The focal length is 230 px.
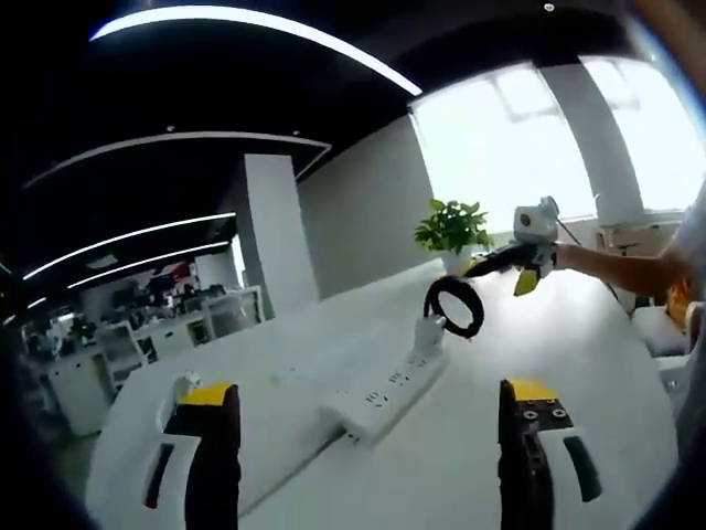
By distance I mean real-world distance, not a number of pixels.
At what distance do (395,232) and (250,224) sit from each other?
2.111 metres

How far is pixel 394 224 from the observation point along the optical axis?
2975mm

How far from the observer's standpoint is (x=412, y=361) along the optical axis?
306 millimetres

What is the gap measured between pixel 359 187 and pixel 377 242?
34.30 inches

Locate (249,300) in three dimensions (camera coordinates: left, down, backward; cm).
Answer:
(82.8, 16.0, -154.7)

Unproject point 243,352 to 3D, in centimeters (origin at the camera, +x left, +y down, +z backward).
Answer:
(34.0, 20.7, -57.1)

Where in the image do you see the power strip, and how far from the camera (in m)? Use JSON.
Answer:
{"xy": [386, 392], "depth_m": 0.252}

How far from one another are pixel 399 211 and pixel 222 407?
298.1cm

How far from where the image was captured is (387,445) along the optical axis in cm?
19.2

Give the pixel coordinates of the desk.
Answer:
[597, 352]

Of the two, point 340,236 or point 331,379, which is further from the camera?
point 340,236

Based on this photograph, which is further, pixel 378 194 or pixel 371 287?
pixel 378 194

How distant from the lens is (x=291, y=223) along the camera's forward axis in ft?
11.658

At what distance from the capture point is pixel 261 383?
0.376 m

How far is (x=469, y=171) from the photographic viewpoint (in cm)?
210.7

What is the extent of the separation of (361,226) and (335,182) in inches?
35.89

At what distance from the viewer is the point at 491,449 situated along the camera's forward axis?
14.3 cm

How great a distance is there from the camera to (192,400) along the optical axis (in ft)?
0.232

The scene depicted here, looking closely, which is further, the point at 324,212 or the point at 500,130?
the point at 324,212
